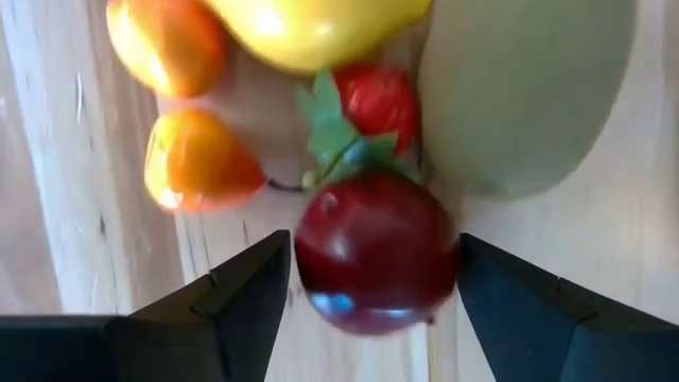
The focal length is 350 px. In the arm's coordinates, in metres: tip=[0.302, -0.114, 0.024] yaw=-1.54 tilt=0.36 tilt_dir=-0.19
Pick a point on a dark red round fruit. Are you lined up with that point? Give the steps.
Dark red round fruit: at (377, 255)
Where the gripper would land: (373, 253)
Offset right in the picture ≈ -0.004 m
Offset up in the picture ≈ 0.004 m
Picture right, in the arm's axes = (cos(yaw), sin(yaw)) = (cos(-1.54), sin(-1.54)) = (0.031, -1.000)
Picture up, in the arm's axes = (-sin(yaw), cos(yaw)) = (1.000, 0.031)
Move = offset right * picture right + offset up * picture up = -0.004 * (0.031, -1.000) + 0.004 * (1.000, 0.031) = (0.004, 0.004) m
Goal = tip + move = (0.302, -0.114) + (0.004, 0.004) = (0.306, -0.110) m
Distance to move = sqrt(0.004^2 + 0.004^2) = 0.006 m
Lined up (within 0.02 m)? 0.006 < 0.02, so yes
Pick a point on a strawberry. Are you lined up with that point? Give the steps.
Strawberry: at (377, 101)
Where the gripper would land: (373, 253)
Offset right in the picture ≈ -0.002 m
Offset up in the picture ≈ 0.044 m
Picture right, in the arm's axes = (cos(yaw), sin(yaw)) = (cos(-1.54), sin(-1.54)) = (0.031, -1.000)
Picture up, in the arm's axes = (-sin(yaw), cos(yaw)) = (1.000, 0.031)
Move = offset right * picture right + offset up * picture up = -0.002 * (0.031, -1.000) + 0.044 * (1.000, 0.031) = (0.044, 0.003) m
Goal = tip + move = (0.302, -0.114) + (0.044, 0.003) = (0.346, -0.111) m
Distance to move = sqrt(0.044^2 + 0.003^2) = 0.044 m
Lined up (within 0.02 m)? 0.044 >= 0.02, so no
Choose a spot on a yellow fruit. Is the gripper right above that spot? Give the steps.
Yellow fruit: at (318, 25)
Where the gripper would land: (373, 253)
Offset right in the picture ≈ -0.017 m
Offset up in the picture ≈ 0.060 m
Picture right, in the arm's axes = (cos(yaw), sin(yaw)) = (cos(-1.54), sin(-1.54)) = (0.031, -1.000)
Picture up, in the arm's axes = (-sin(yaw), cos(yaw)) = (1.000, 0.031)
Move = offset right * picture right + offset up * picture up = -0.017 * (0.031, -1.000) + 0.060 * (1.000, 0.031) = (0.059, 0.019) m
Goal = tip + move = (0.302, -0.114) + (0.059, 0.019) = (0.361, -0.095) m
Distance to move = sqrt(0.059^2 + 0.019^2) = 0.062 m
Lined up (within 0.02 m)? 0.062 >= 0.02, so no
